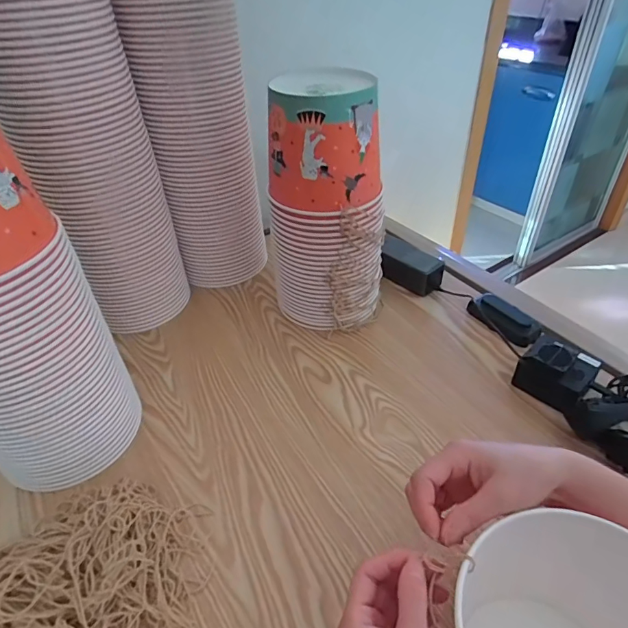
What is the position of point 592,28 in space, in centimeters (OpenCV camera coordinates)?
(94.5, -97.1, 151.0)

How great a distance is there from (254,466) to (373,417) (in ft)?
0.512

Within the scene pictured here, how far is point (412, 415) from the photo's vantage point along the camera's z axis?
1.812 feet

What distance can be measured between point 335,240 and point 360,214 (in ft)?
0.151

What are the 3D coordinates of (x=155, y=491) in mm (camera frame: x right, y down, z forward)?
(-172, 193, 483)

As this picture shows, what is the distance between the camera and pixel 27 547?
404mm

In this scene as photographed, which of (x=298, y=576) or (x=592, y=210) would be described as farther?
(x=592, y=210)

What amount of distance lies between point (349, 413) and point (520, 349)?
26.8cm

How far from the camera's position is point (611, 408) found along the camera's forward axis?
497 millimetres

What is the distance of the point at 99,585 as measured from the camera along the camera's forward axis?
370mm

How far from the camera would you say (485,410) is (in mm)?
553

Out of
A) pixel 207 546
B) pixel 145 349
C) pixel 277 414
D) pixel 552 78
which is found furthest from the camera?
pixel 552 78

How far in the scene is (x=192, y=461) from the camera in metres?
0.516

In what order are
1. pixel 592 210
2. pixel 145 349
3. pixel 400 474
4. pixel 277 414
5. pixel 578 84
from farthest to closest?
pixel 592 210 → pixel 578 84 → pixel 145 349 → pixel 277 414 → pixel 400 474

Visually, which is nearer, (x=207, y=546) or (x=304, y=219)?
(x=207, y=546)

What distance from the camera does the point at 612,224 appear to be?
2.410 m

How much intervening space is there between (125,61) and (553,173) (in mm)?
1904

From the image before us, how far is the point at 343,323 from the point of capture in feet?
2.198

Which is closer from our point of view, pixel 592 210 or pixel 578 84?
pixel 578 84

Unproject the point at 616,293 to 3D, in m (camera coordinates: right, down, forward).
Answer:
(1.355, -0.091, 1.991)

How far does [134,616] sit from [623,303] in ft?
6.902

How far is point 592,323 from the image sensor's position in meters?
1.832

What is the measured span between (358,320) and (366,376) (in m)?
0.104
